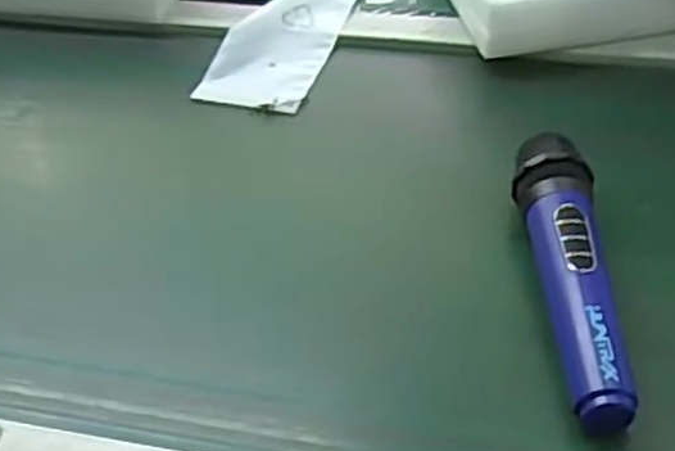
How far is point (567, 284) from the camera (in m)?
0.480
